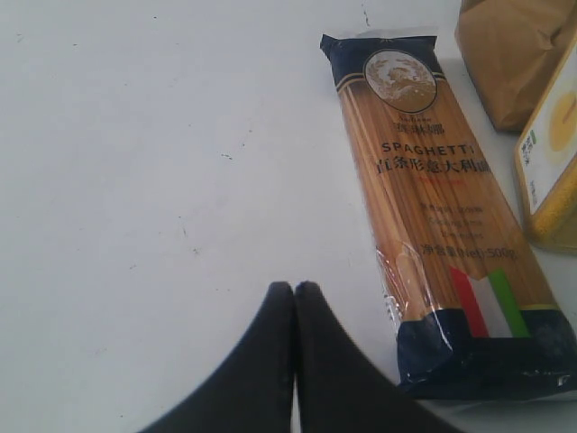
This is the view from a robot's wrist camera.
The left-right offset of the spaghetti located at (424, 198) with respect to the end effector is 6.7cm right.
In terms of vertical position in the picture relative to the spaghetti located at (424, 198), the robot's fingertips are further down.
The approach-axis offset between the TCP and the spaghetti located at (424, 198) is 10.8cm.
